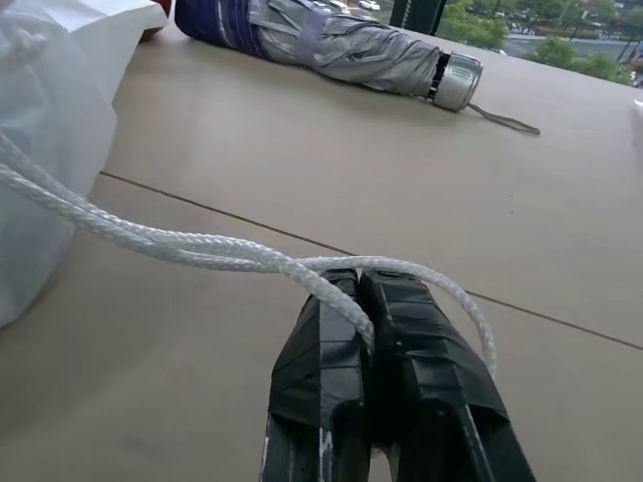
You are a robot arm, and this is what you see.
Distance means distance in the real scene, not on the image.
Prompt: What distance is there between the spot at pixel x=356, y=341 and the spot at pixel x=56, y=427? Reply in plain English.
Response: The vector from the spot at pixel x=356, y=341 to the spot at pixel x=56, y=427 has a length of 0.097 meters.

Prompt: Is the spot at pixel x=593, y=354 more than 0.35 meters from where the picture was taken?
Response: Nope.

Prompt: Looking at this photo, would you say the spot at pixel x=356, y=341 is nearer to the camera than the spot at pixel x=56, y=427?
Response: Yep.

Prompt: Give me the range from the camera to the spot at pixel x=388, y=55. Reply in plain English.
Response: Along the camera's viewing axis, the spot at pixel x=388, y=55 is 0.308 meters out.

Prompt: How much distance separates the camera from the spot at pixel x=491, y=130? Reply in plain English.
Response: The scene depth at the spot at pixel x=491, y=130 is 0.324 meters.

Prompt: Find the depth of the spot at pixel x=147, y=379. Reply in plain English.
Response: From the lens, the spot at pixel x=147, y=379 is about 0.122 meters away.

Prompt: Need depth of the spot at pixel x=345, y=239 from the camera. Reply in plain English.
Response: From the lens, the spot at pixel x=345, y=239 is about 0.187 meters away.

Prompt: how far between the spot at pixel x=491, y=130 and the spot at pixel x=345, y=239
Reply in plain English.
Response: The vector from the spot at pixel x=491, y=130 to the spot at pixel x=345, y=239 has a length of 0.210 meters.

